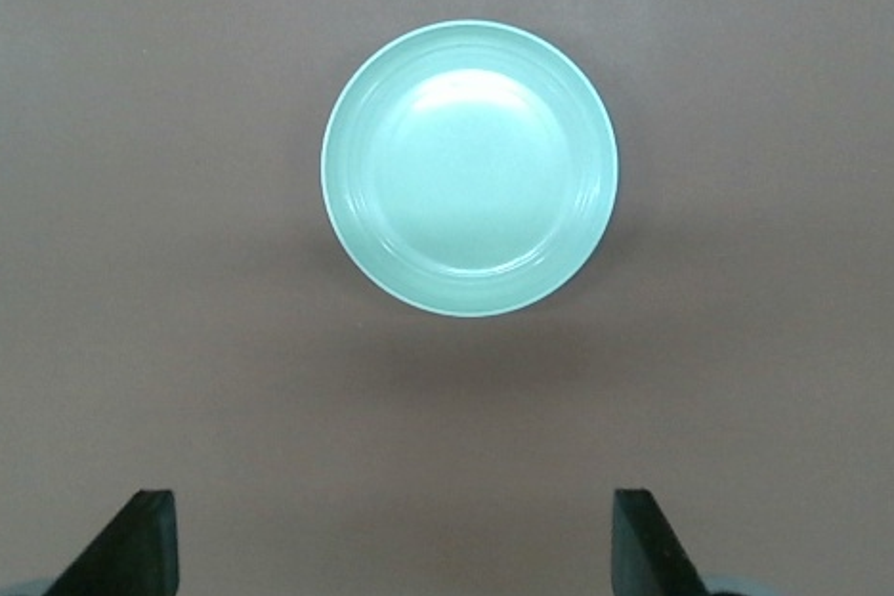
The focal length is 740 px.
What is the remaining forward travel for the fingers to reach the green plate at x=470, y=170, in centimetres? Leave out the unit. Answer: 35.6
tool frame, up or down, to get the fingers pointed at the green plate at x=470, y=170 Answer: up
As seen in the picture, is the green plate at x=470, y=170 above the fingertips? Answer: yes
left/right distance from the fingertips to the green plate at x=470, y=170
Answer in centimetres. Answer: 2.9 right
